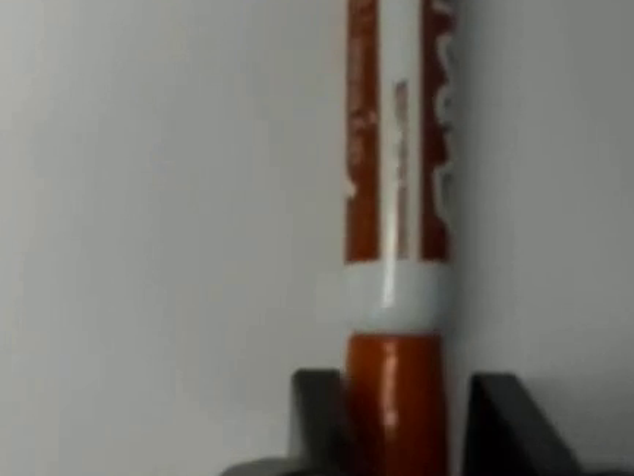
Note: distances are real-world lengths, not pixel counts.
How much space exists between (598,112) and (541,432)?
6.7cm

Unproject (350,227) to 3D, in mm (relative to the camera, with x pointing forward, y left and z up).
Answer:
(175, -5, 1)

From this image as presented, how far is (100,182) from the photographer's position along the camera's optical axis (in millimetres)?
176

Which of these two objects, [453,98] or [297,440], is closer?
[297,440]

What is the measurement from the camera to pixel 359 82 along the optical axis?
17.6 cm

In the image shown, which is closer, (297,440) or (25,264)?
(297,440)

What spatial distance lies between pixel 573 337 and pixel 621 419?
0.016m

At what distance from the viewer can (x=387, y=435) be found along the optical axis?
167 millimetres

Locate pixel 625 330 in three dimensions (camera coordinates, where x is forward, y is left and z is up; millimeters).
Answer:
(190, -52, -16)

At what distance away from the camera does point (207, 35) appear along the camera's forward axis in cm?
18.0

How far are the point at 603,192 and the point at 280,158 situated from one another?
2.19 inches

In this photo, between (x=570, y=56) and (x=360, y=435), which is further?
(x=570, y=56)

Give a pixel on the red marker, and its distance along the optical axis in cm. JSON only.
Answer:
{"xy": [400, 87], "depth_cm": 17.2}

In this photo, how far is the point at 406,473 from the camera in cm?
16.7

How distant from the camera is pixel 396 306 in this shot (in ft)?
0.558

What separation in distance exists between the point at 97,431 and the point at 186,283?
0.094 ft

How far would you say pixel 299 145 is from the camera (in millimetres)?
182

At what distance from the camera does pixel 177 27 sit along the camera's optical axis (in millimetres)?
180
